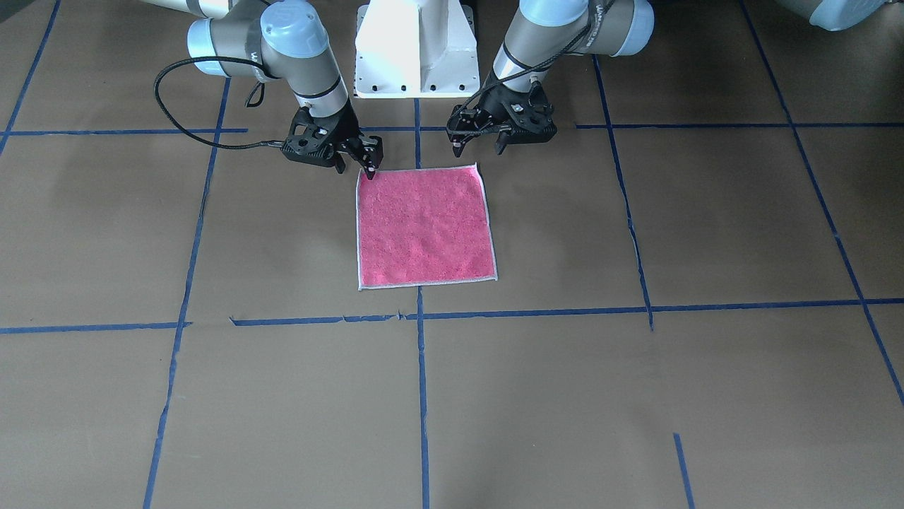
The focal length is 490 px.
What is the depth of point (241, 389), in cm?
77.8
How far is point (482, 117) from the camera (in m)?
0.76
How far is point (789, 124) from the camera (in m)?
1.06
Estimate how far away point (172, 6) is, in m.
0.76
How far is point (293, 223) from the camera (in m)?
0.90
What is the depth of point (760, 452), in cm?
76.8
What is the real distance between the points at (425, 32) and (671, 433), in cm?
84.2
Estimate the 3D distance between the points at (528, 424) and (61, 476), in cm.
69.8
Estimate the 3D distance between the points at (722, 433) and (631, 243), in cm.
34.9
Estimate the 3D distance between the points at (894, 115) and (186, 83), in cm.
153.0
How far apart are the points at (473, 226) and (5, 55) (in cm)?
104.3
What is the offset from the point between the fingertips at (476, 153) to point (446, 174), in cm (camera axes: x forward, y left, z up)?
8.7, 5.4, -2.4
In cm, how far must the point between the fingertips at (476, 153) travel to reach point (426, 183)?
12.6
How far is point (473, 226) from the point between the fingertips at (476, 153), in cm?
13.7
